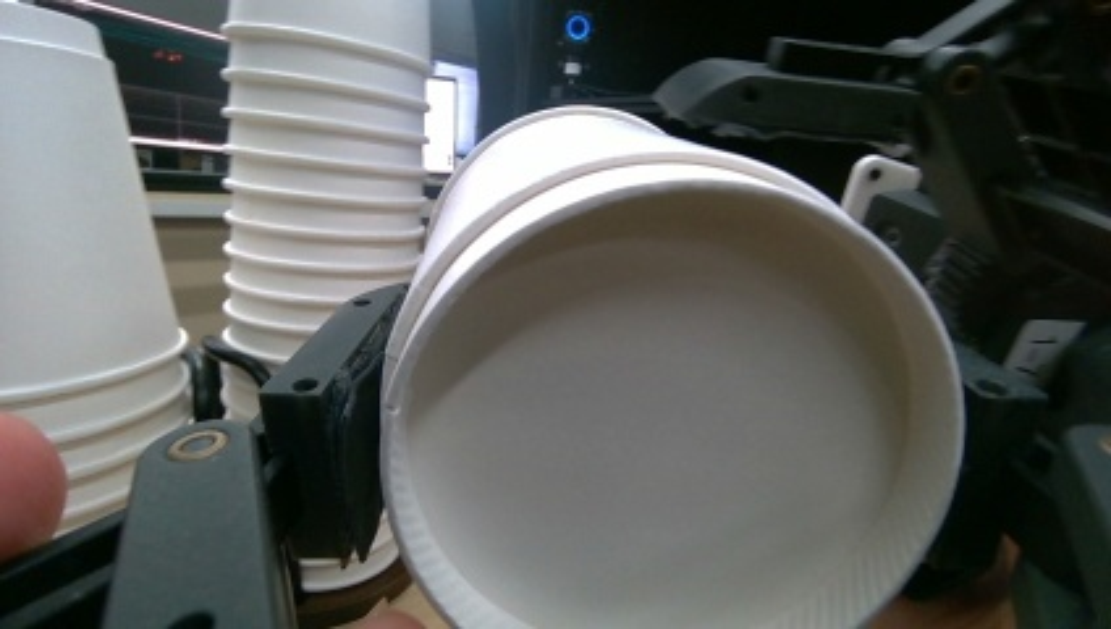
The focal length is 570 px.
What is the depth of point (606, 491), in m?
0.07
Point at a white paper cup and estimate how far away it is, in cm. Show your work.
Pixel: (672, 397)
Endpoints: (386, 381), (957, 381)
Span in the image = 957 - 386 = 571 px
True span ≈ 6.9 cm
Depth = focal length × true span / span in the image = 570 × 6.9 / 571 = 6.9 cm
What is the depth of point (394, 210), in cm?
24.7
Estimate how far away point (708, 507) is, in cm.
7.5
